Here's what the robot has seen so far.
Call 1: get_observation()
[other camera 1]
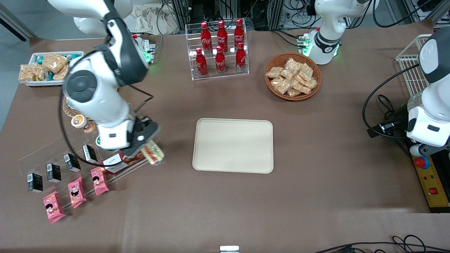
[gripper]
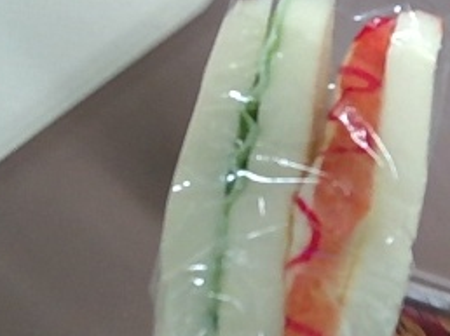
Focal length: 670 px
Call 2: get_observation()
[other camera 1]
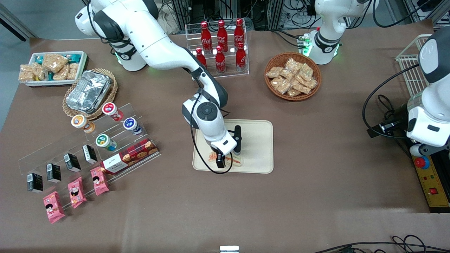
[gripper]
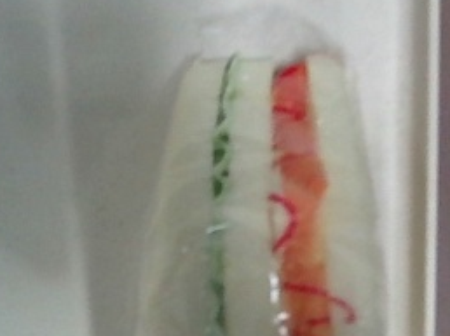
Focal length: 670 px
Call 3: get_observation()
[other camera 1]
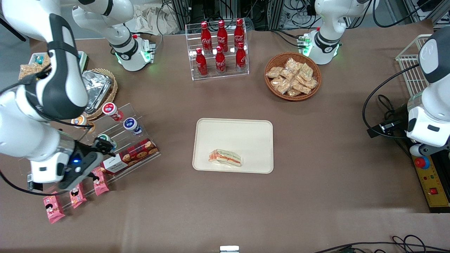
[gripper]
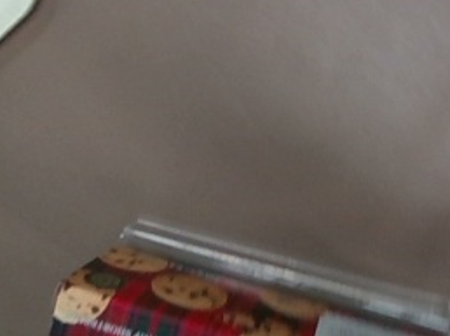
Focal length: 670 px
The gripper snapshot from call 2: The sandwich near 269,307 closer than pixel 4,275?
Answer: Yes.
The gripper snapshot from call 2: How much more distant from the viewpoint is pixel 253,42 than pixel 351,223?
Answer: Approx. 4.7 centimeters.
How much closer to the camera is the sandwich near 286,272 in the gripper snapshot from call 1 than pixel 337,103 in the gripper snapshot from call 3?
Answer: 33.9 centimeters.
